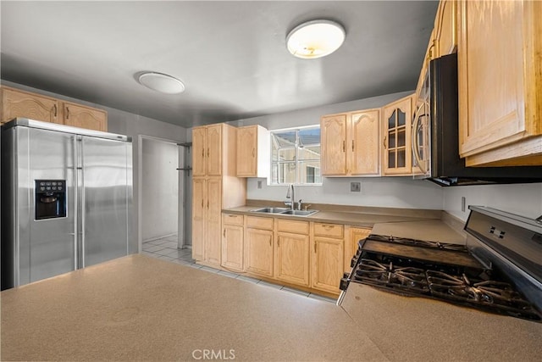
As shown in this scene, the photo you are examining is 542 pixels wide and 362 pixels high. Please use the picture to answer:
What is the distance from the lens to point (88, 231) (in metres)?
2.33

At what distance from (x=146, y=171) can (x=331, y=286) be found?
169 inches

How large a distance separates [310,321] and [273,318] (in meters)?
0.11

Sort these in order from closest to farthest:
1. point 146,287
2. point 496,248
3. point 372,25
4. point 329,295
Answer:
point 146,287
point 496,248
point 372,25
point 329,295

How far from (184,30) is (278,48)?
0.71 metres

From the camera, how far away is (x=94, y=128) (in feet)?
8.96

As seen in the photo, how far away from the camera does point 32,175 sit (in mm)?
1961

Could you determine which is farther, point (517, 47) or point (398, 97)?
point (398, 97)

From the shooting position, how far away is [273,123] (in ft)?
11.8

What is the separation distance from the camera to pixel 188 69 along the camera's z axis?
213cm

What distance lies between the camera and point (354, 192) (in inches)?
117

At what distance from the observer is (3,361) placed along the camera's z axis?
1.57 ft

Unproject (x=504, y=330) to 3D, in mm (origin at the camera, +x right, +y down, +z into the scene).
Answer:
(666, 426, 634)

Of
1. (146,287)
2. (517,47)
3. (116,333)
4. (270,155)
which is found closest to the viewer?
(517,47)

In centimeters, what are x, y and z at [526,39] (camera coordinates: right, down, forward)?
(48, -26, 42)

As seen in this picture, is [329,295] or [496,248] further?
[329,295]

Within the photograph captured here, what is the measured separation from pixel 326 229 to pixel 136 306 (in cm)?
207

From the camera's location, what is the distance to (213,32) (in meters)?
1.61

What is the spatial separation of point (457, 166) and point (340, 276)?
1947mm

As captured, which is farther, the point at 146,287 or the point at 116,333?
the point at 146,287

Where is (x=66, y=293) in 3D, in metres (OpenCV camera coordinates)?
(-0.72, 0.40, 0.78)

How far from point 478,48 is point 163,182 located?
551cm

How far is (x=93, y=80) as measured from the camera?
2.35 metres
